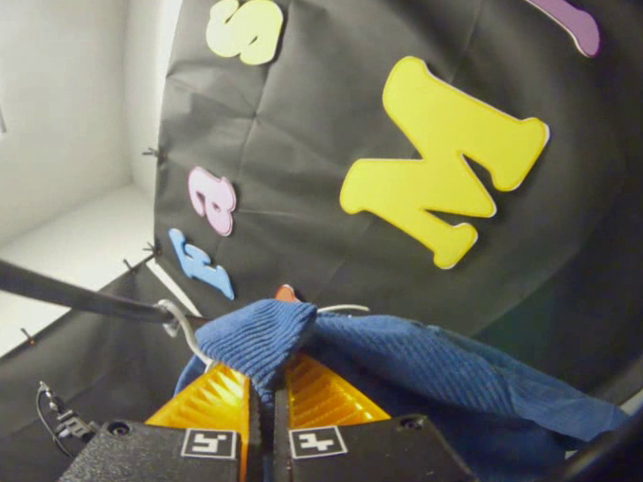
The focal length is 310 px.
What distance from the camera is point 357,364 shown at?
0.13 metres

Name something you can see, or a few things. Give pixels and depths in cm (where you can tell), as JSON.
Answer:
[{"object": "white hanger hook", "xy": [181, 322]}, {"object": "blue garment", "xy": [432, 377], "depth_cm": 11.8}]

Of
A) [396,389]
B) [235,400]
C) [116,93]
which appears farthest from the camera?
[116,93]

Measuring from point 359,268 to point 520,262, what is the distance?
350mm

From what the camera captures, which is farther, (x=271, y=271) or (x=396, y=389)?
(x=271, y=271)

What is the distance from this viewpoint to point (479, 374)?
0.376 feet

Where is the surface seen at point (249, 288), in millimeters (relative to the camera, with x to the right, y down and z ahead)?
(-226, 174, 943)

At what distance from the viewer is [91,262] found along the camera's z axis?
1512 millimetres

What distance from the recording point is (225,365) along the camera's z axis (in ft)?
0.37

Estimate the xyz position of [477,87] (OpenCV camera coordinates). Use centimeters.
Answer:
(26.8, -26.7, 38.6)

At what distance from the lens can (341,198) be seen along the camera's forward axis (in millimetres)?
626

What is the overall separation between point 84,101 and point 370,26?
172.5 cm

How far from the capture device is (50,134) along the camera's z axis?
1139 mm

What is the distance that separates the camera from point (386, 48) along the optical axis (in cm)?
43.4

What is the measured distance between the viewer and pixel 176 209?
3.337 ft

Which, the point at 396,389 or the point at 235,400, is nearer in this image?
the point at 235,400

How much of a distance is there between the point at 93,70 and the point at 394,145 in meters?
1.75

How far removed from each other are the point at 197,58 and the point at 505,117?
0.79 metres
